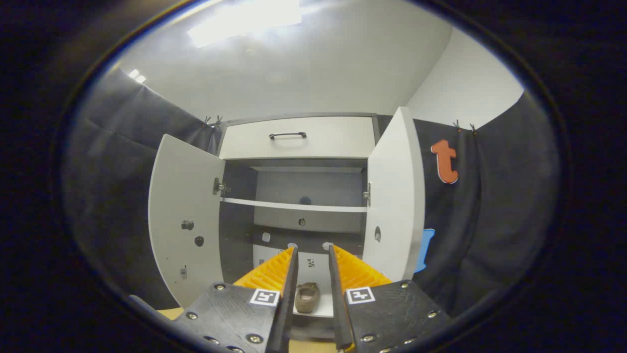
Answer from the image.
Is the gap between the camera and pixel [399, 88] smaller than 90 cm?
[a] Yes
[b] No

[b]

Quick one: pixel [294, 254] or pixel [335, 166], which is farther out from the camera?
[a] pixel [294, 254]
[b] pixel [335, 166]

[b]

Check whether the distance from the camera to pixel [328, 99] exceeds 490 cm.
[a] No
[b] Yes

[a]

